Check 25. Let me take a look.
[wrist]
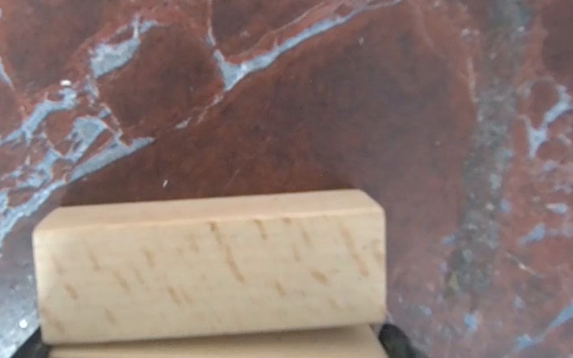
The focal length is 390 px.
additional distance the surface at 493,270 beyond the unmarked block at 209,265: 3 cm
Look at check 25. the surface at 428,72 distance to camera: 10 cm
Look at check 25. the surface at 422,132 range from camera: 10 cm
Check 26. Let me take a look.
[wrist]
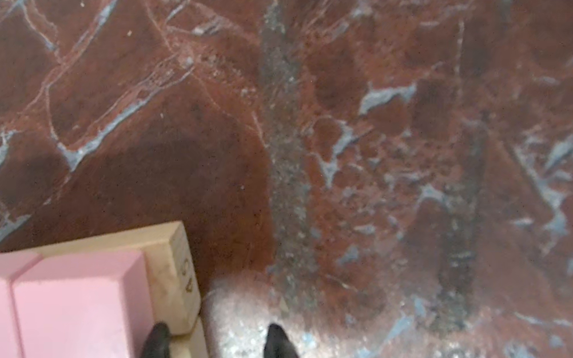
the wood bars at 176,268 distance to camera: 10 cm
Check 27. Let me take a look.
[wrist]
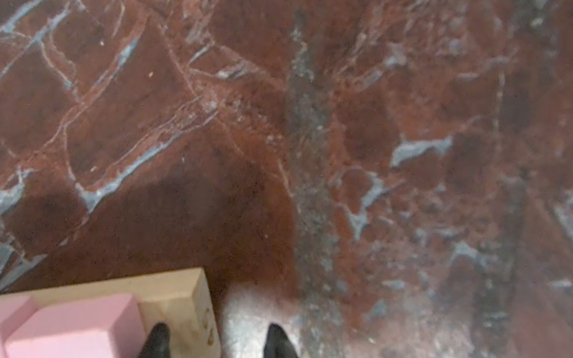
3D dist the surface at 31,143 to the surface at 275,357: 9 cm
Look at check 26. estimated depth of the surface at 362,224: 12 cm
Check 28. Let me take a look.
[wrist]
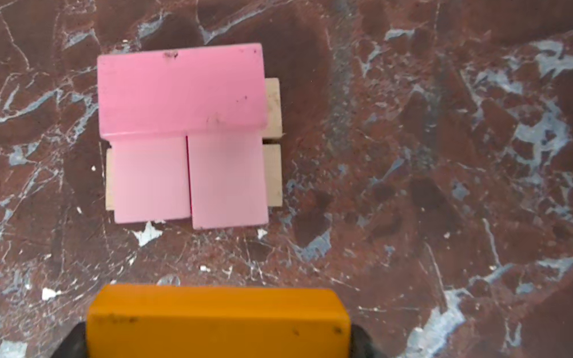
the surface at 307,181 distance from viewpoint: 19 cm
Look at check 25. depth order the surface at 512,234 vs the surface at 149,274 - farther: the surface at 512,234
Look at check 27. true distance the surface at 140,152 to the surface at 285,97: 4 cm
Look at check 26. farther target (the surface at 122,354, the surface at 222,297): the surface at 222,297
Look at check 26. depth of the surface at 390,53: 11 cm
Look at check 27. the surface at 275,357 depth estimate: 9 cm
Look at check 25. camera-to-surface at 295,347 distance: 9 cm
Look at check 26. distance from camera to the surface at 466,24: 10 cm
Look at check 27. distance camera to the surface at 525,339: 12 cm
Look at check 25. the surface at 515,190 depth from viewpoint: 11 cm
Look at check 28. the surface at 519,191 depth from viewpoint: 21 cm
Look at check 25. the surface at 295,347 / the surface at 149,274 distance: 4 cm
